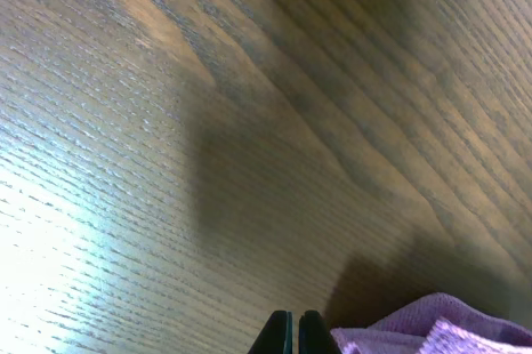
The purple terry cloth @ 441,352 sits 9.6 centimeters from the gripper's fingertips.
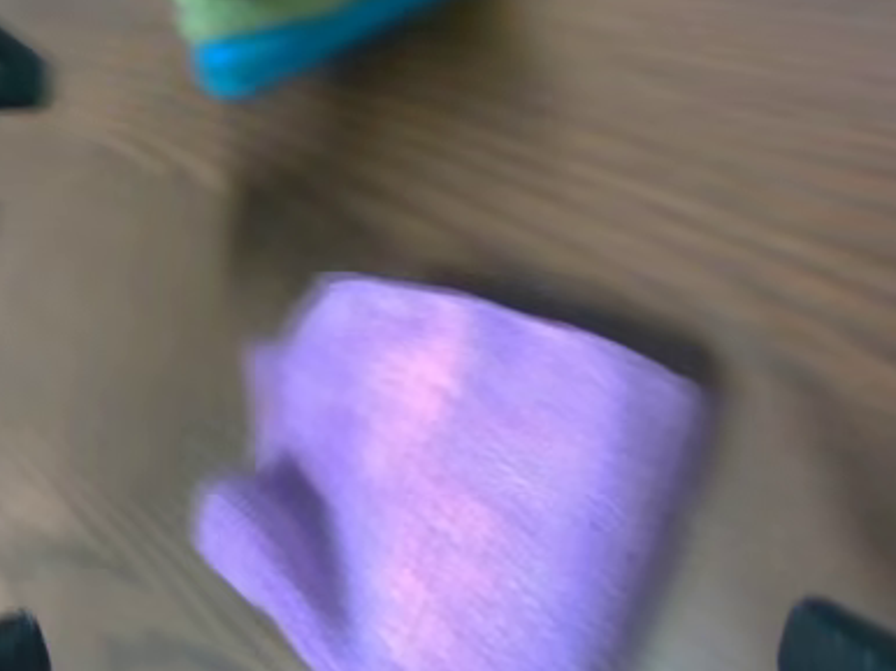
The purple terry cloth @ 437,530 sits 13.3 centimeters from the gripper's fingertips.
